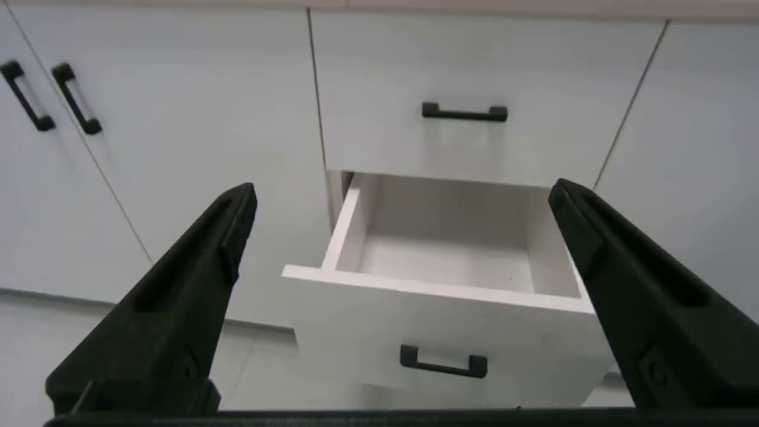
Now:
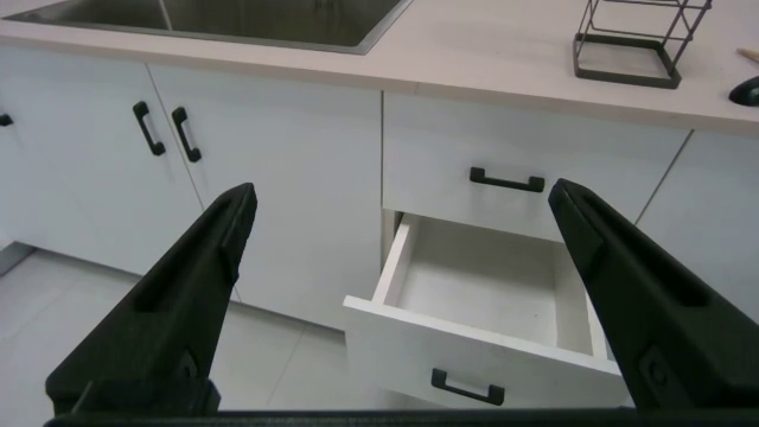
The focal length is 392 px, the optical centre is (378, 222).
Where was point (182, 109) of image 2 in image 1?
[65, 66]
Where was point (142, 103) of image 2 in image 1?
[14, 63]
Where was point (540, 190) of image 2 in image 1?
[502, 119]
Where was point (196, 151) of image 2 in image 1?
[94, 122]
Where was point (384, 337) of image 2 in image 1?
[338, 311]
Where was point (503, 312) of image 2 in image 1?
[475, 278]
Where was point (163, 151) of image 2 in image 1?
[51, 125]
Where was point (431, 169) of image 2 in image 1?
[376, 109]
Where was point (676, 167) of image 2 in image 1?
[651, 73]
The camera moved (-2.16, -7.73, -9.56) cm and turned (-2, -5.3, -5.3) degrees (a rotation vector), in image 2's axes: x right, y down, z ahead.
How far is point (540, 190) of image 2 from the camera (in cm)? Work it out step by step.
Same point in image 1: (502, 119)
Lens distortion: small
Without the rotation = (502, 119) rotated by (2, 5.3, 5.3) degrees = (555, 114)
Disparity in y = 114 - 190 = -76 px
Pixels from centre = 114 - 222 = -108 px
Depth = (focal length · move down - pixels from centre · move ahead) / disparity = (392 · (-7.73) - (-108) · (-9.56)) / (-76) = (-3030.16 - 1032.48) / (-76) = -4062.64 / (-76) = 53.5 cm
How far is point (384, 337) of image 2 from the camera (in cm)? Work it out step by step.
Same point in image 1: (338, 311)
Lens distortion: small
Without the rotation = (338, 311) rotated by (2, 5.3, 5.3) degrees = (367, 294)
Disparity in y = 294 - 337 = -43 px
Pixels from centre = 294 - 222 = 72 px
Depth = (focal length · move down - pixels from centre · move ahead) / disparity = (392 · (-7.73) - 72 · (-9.56)) / (-43) = (-3030.16 - (-688.32)) / (-43) = -2341.84 / (-43) = 54.5 cm
